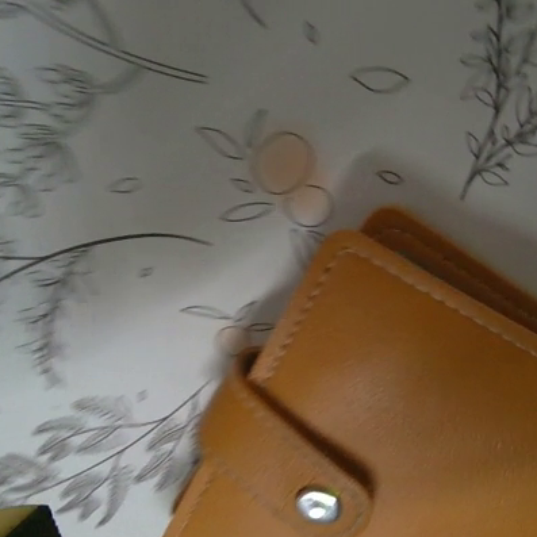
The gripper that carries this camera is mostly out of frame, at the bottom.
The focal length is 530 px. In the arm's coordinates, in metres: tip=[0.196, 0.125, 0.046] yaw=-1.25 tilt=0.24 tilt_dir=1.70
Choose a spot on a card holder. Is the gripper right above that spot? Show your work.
Card holder: at (430, 502)
Going straight down, the gripper lands at: (335, 470)
Offset right in the picture ≈ 0.019 m
Offset up in the picture ≈ -0.009 m
Picture right, in the arm's axes = (cos(yaw), sin(yaw)) = (cos(-1.25), sin(-1.25)) = (0.315, -0.949)
Picture up, in the arm's axes = (-sin(yaw), cos(yaw)) = (0.949, 0.315)
Move = offset right · picture right + offset up · picture up = 0.019 · (0.315, -0.949) + (-0.009) · (0.949, 0.315) = (-0.003, -0.021) m
Goal = tip + move = (0.196, 0.125) + (-0.003, -0.021) = (0.193, 0.104) m
Length of the move = √((-0.003)² + (-0.021)²) = 0.021 m
Lined up (within 0.02 m)? 0.021 ≥ 0.02, so no
